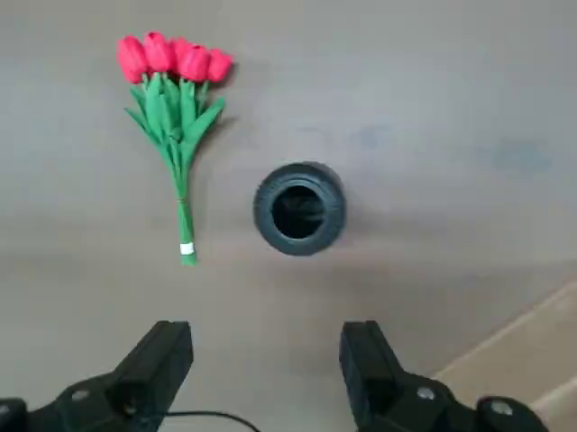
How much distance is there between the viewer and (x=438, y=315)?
54.0cm

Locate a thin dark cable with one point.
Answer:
(216,414)

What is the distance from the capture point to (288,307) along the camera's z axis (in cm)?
56.8

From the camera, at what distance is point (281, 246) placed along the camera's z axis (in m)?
0.347

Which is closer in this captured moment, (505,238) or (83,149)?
(505,238)

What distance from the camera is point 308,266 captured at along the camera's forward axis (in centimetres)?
55.2

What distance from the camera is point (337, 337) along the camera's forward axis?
1.856 ft

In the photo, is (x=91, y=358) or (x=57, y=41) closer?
(x=57, y=41)

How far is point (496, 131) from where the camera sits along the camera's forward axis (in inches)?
19.12

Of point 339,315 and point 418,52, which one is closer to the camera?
point 418,52

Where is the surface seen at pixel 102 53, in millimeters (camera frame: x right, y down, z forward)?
(-293, -258, 535)

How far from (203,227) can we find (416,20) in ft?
1.423

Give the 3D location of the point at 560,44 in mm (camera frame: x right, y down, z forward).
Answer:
(355, -232, 458)

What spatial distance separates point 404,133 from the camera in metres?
0.501

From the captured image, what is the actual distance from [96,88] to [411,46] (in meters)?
0.481

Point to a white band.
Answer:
[187,248]

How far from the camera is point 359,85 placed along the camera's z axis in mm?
498

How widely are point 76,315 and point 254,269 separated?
1.128ft

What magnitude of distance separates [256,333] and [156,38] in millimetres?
457
